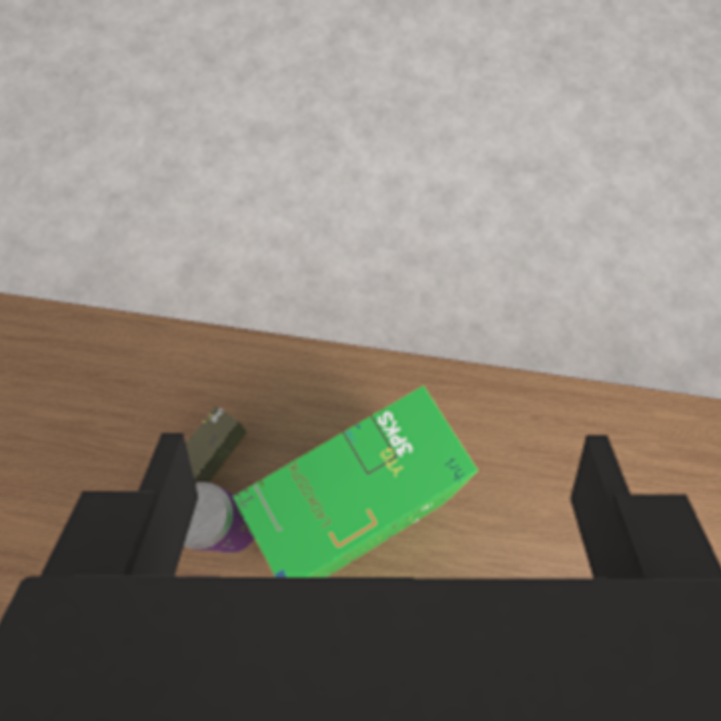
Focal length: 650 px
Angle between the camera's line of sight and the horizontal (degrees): 72
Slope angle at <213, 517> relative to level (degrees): 1
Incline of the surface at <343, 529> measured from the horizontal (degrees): 0
